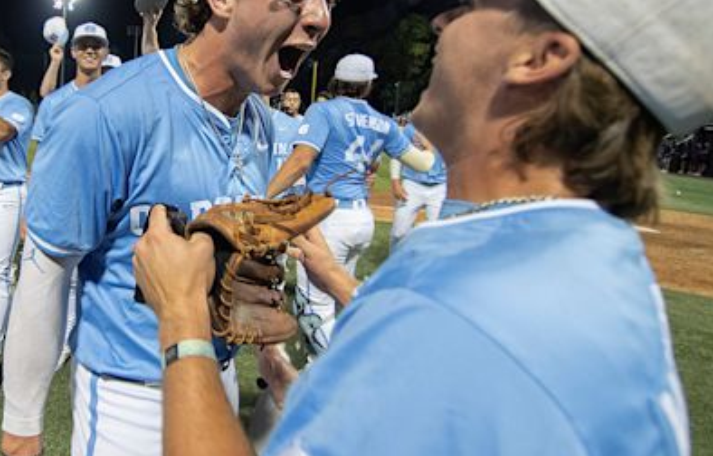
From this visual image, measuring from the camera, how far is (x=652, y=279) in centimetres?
95

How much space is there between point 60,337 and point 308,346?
1.88m

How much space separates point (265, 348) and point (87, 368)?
1.83ft

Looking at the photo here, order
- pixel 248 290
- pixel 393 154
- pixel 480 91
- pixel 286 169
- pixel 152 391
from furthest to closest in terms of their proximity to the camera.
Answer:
pixel 393 154
pixel 286 169
pixel 152 391
pixel 248 290
pixel 480 91

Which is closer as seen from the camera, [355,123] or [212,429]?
[212,429]

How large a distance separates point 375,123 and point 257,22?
394cm

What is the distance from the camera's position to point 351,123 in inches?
230

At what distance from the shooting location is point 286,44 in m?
2.24

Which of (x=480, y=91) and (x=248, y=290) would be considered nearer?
(x=480, y=91)

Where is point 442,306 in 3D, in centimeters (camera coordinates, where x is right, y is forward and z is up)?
(11, 77, -10)

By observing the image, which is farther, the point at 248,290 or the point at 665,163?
the point at 665,163

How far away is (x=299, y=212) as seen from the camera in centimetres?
158

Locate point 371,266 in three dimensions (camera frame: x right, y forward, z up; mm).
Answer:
(219, 9066, -558)

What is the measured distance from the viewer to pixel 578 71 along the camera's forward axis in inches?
39.9

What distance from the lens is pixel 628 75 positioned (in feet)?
3.22

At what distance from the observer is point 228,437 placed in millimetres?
989

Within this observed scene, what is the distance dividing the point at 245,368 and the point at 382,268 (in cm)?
477

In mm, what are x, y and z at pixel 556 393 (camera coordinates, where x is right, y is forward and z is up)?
(232, 733, -192)

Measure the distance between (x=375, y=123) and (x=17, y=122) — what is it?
10.3 feet

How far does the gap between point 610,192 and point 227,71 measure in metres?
1.47

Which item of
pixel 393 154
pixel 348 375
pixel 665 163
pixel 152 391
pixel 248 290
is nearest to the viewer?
pixel 348 375

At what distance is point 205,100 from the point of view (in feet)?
6.90

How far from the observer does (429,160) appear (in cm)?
686
